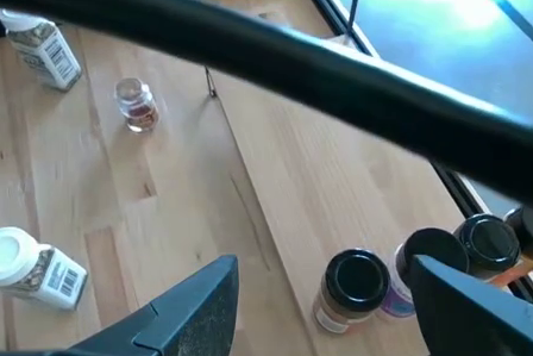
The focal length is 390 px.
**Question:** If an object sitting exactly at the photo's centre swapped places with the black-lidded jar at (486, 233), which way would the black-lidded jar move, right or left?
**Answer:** left

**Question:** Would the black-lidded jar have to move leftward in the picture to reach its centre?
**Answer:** yes

